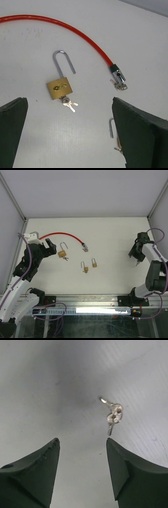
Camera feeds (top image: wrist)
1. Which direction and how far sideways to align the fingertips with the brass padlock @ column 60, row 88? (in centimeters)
left by 2.4
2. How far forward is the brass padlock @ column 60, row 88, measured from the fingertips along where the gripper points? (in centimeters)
14.6
